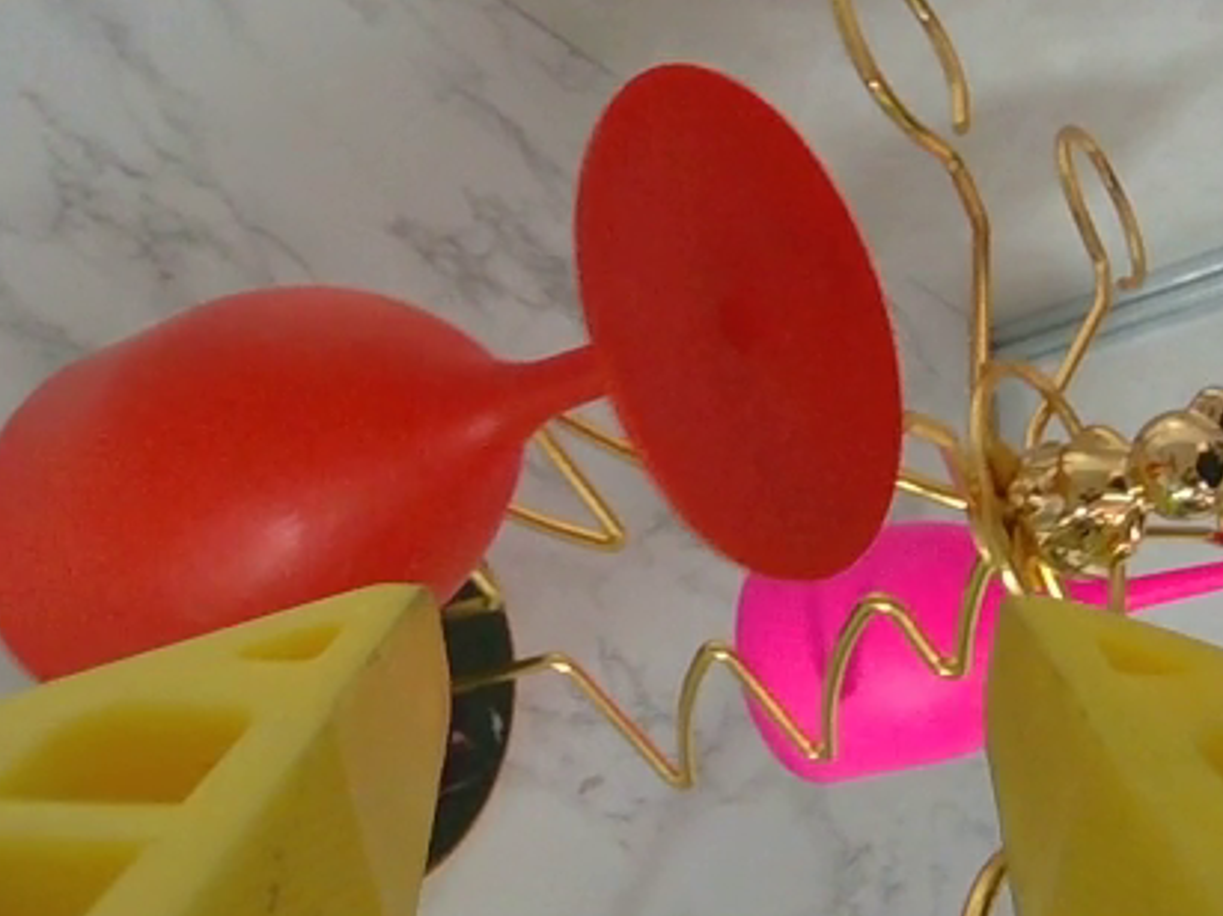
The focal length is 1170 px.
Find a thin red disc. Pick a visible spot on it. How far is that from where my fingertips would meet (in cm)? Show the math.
Where the fingertips would meet: pixel (721, 652), depth ≈ 9.5 cm
Thin red disc: pixel (730, 286), depth ≈ 16.8 cm
Forward = object depth - fingertip depth = 16.8 - 9.5 = 7.3 cm
Right of the fingertips ≈ 0.2 cm
Down from the fingertips ≈ -3.0 cm
Straight-line distance = sqrt(forward^2 + right^2 + down^2) = sqrt(7.3^2 + 0.2^2 + (-3.0)^2) = 7.9 cm
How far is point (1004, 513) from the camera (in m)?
0.252
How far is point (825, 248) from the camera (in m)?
0.189
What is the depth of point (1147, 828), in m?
0.062
